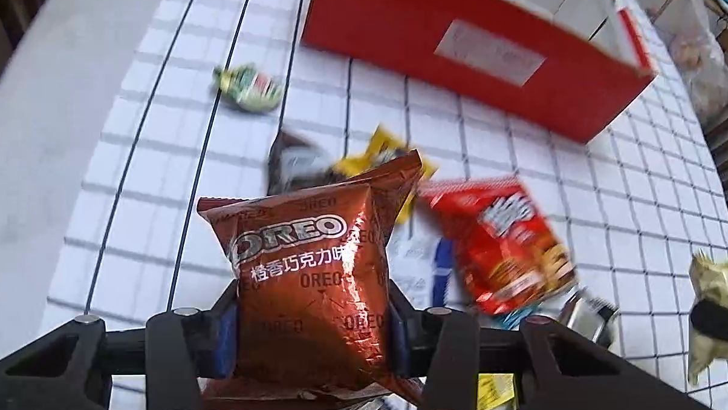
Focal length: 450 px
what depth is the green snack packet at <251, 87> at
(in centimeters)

30.7

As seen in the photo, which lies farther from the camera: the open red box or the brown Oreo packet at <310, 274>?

open red box

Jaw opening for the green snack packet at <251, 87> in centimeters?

5.0

